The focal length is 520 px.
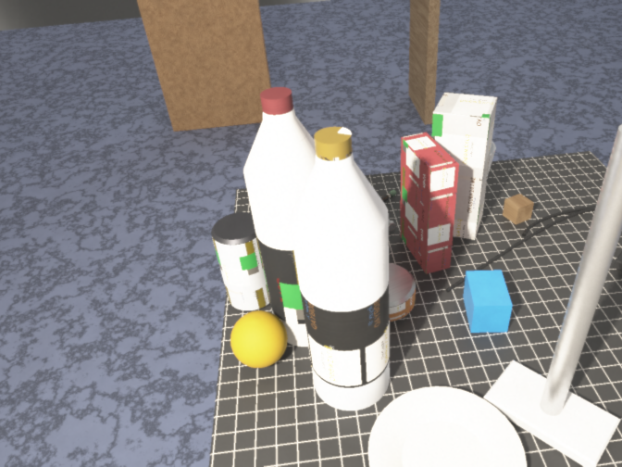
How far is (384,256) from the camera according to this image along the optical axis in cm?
46.8

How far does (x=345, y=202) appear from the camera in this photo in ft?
1.40

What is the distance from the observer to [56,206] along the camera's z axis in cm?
232.9

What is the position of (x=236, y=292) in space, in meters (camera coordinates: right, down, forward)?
(-0.097, 0.077, 0.687)

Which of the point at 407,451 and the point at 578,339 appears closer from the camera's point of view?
the point at 578,339

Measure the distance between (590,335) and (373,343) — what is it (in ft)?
0.97

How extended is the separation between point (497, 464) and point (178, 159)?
2301 mm

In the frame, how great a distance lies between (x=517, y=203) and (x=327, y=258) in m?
0.47

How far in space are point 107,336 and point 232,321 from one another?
1.13m

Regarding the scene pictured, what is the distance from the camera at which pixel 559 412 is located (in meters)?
0.52

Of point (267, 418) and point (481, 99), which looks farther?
point (481, 99)

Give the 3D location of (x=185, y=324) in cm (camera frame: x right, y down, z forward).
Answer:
(-39.7, 28.9, 168.3)

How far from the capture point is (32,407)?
1.49m

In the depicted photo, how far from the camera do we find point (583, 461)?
490 millimetres

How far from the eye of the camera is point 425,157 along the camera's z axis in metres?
0.65

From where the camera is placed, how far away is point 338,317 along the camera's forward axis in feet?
1.59

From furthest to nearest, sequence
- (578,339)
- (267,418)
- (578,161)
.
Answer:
(578,161), (267,418), (578,339)
